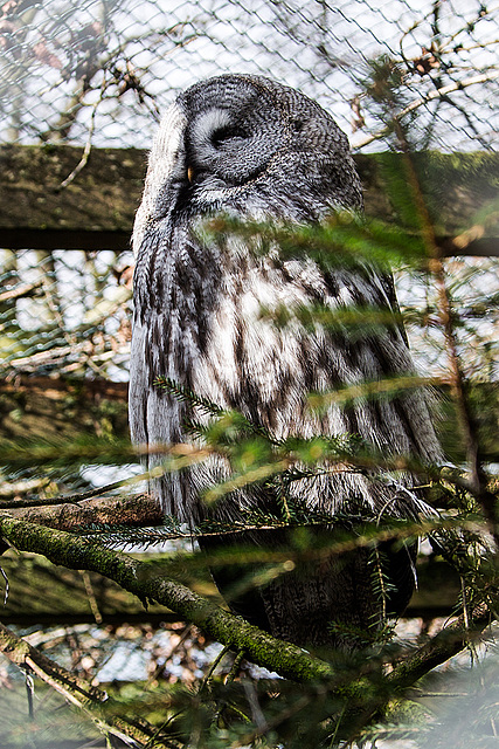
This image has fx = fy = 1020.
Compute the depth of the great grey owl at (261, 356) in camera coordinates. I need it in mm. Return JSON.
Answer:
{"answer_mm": 987}
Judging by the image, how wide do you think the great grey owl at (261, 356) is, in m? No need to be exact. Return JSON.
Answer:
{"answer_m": 0.27}
